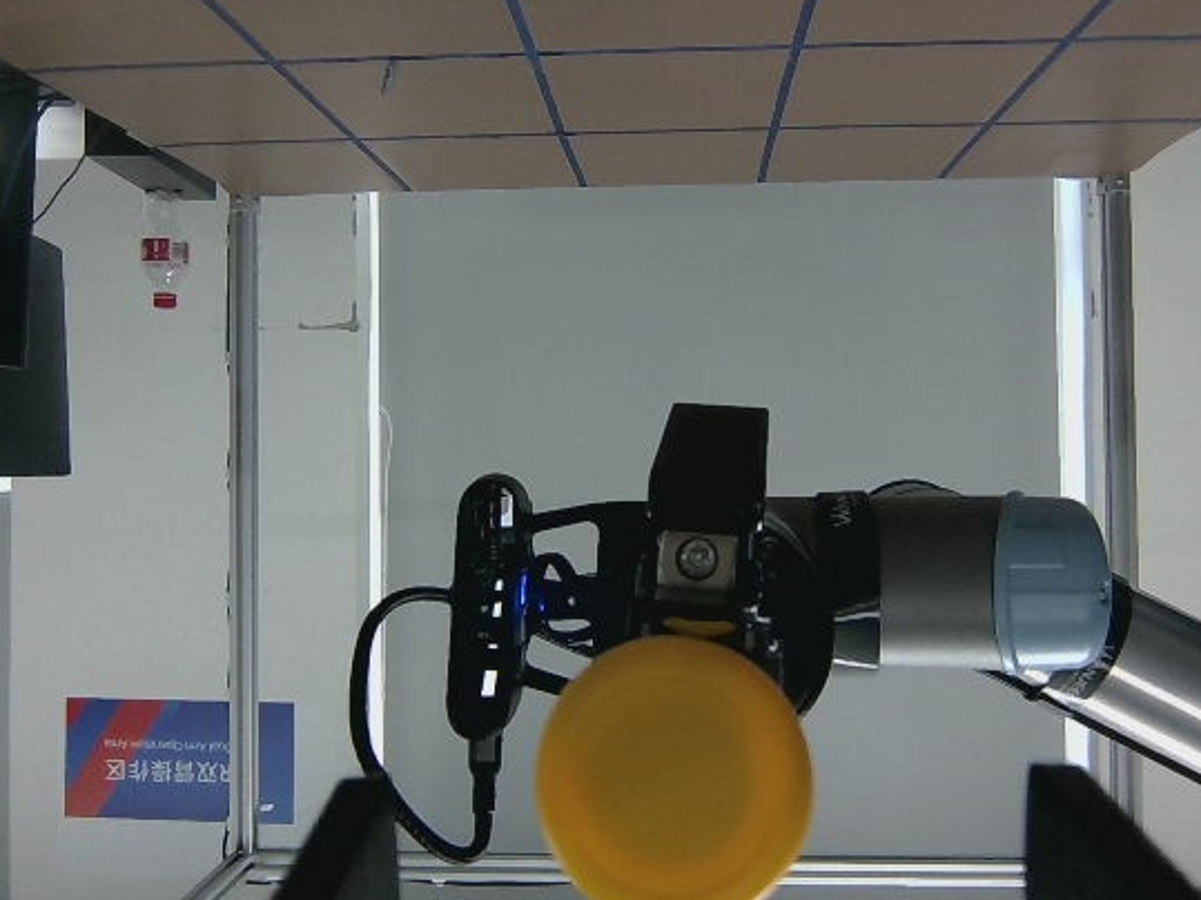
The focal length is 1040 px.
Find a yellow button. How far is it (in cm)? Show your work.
Pixel: (676, 767)
Edge pixels: (538, 783), (809, 783)
Apparent size = 809 - 538 = 271 px
True size ≈ 4.2 cm
Distance from the camera = focal length * true size / apparent size = 1040 * 4.2 / 271 = 16.1 cm
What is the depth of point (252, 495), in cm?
138.8
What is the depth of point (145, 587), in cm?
260.1
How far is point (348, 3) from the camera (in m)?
0.829
